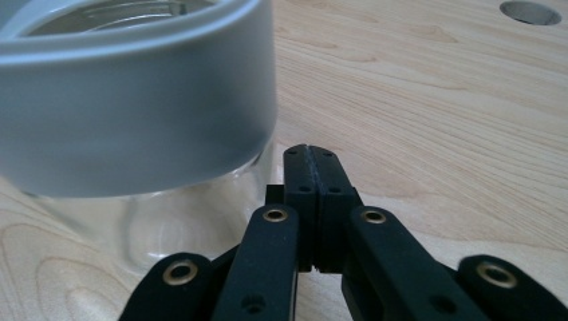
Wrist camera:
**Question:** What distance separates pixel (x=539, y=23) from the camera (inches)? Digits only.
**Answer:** 10.1

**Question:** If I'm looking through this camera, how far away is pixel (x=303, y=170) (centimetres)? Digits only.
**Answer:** 9.2

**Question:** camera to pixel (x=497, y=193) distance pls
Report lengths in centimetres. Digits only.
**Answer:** 14.7

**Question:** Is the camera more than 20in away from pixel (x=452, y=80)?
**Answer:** no

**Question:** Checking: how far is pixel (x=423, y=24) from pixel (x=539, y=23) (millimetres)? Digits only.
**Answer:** 107

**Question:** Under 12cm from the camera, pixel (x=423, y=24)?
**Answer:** no

